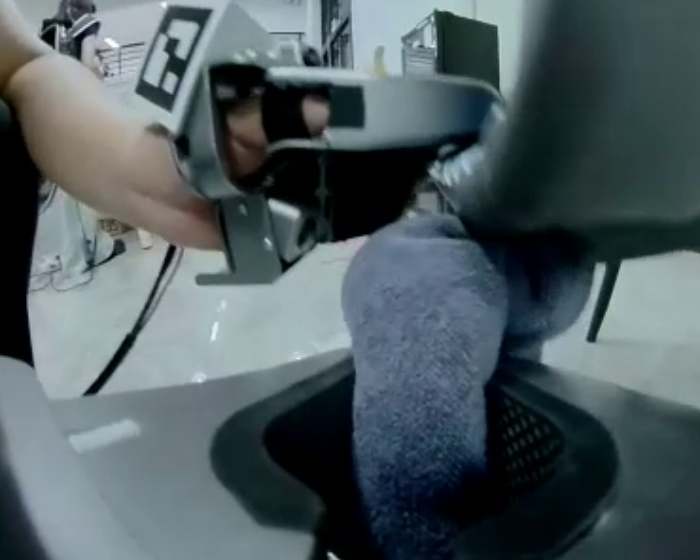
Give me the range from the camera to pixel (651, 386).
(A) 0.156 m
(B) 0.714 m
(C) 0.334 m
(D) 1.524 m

C

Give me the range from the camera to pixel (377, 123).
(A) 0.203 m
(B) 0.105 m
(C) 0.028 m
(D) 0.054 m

B

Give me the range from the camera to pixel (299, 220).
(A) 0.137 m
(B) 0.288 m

A

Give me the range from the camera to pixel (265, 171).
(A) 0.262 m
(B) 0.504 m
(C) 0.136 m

C

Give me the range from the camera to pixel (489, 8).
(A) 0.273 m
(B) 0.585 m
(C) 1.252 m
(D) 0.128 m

C

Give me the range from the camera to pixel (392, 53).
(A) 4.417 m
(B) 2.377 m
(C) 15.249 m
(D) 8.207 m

B

